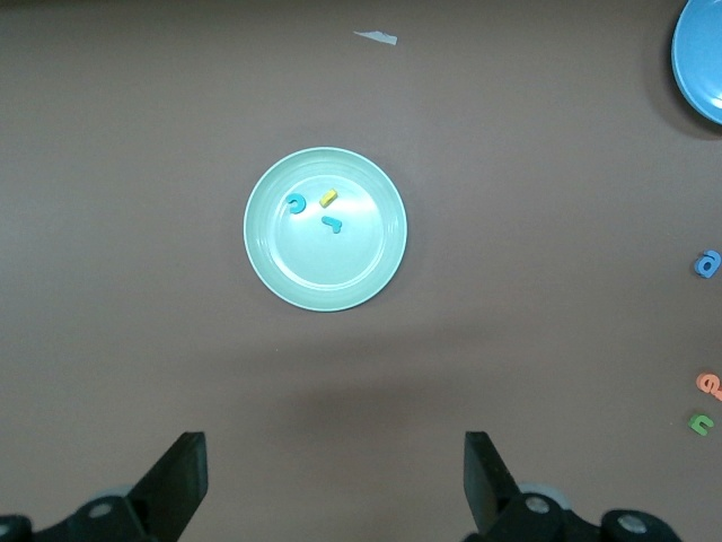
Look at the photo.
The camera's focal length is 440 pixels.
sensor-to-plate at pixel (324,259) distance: 0.550m.
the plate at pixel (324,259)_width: 0.199m.
